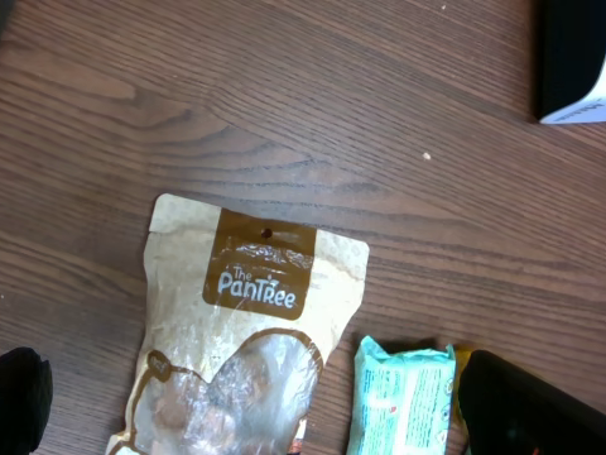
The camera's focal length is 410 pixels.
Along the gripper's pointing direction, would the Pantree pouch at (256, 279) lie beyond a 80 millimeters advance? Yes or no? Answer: yes
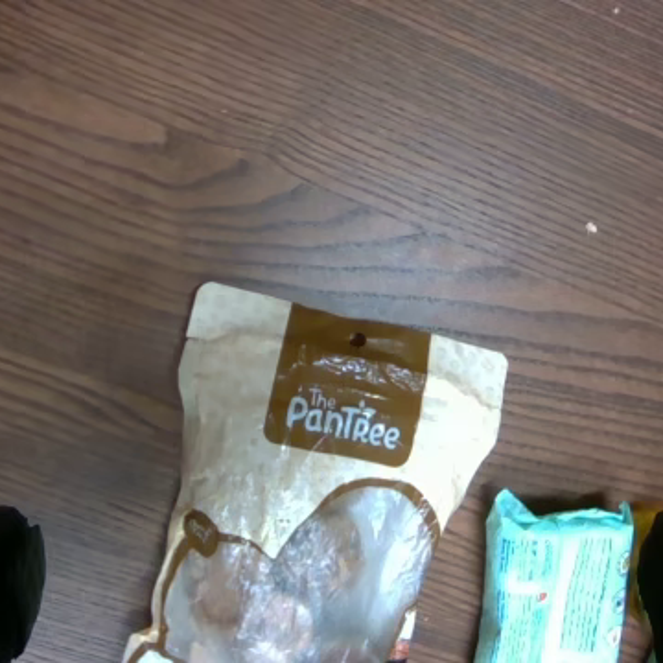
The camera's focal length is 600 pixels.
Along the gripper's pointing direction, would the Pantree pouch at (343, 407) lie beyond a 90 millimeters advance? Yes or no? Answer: yes
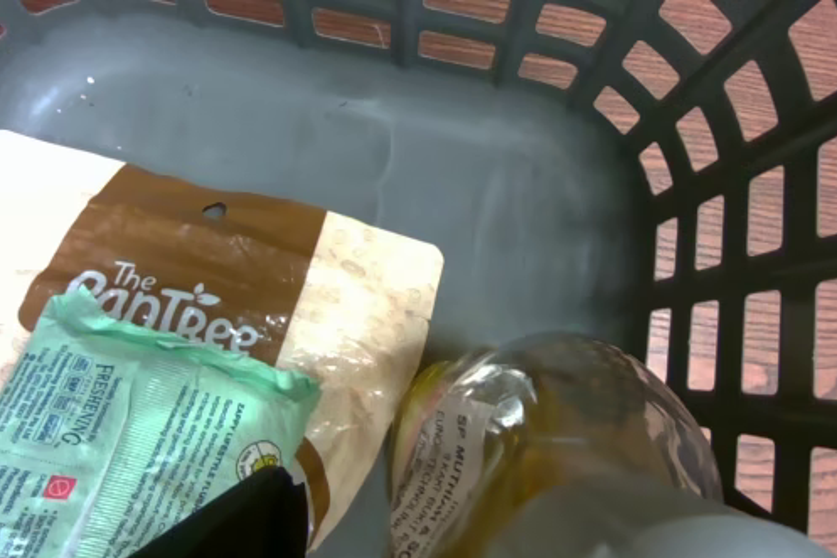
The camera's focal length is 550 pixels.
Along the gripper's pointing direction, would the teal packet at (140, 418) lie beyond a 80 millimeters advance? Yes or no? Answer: no
